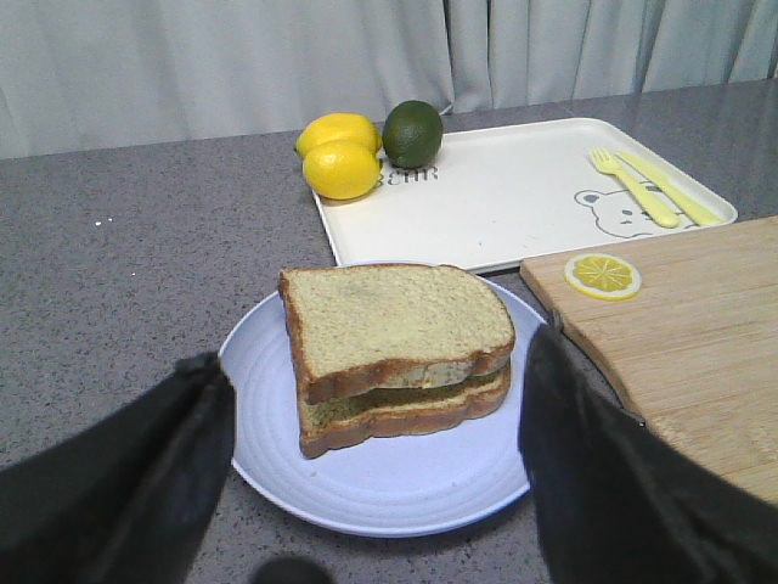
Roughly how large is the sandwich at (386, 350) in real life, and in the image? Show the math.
Actual span ≈ 13.6 cm
Endpoints: (294, 364), (514, 333)
Span in the image = sqrt((514 - 294)^2 + (364 - 333)^2) = 222 px
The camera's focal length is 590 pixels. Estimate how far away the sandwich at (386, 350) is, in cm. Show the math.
Distance = focal length * actual span / span in the image = 590 * 13.6 / 222 = 36.1 cm
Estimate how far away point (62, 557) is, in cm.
6.3
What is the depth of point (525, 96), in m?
0.829
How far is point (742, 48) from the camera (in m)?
0.869
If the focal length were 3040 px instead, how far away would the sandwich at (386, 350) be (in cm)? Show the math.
Distance = focal length * actual span / span in the image = 3040 * 13.6 / 222 = 186.2 cm
